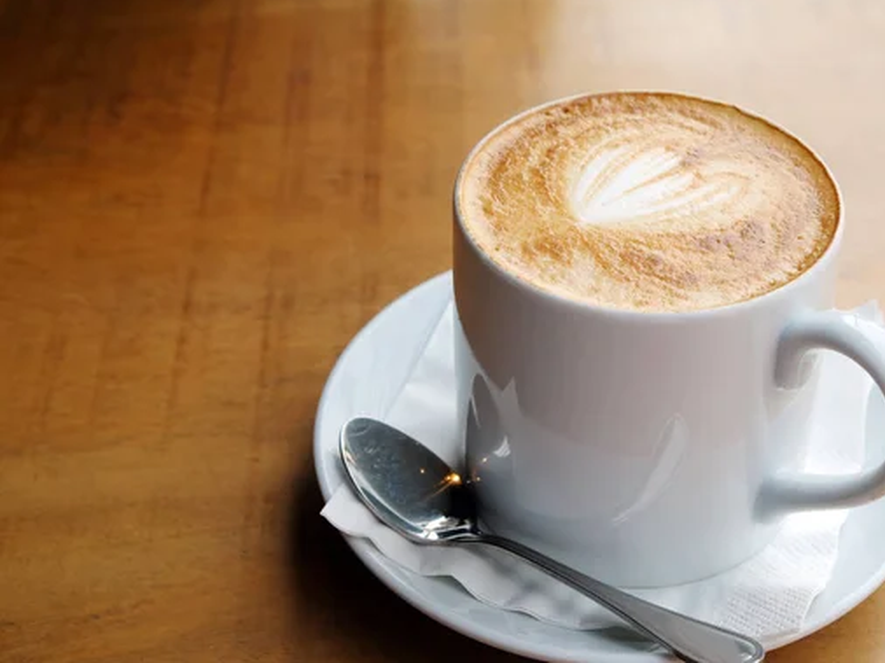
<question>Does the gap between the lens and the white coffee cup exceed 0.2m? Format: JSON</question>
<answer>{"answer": true}</answer>
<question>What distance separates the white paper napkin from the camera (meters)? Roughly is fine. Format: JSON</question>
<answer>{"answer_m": 0.41}</answer>
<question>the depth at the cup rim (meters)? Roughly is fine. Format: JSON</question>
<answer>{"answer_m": 0.37}</answer>
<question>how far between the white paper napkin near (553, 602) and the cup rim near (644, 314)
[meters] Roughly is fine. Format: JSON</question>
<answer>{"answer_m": 0.08}</answer>
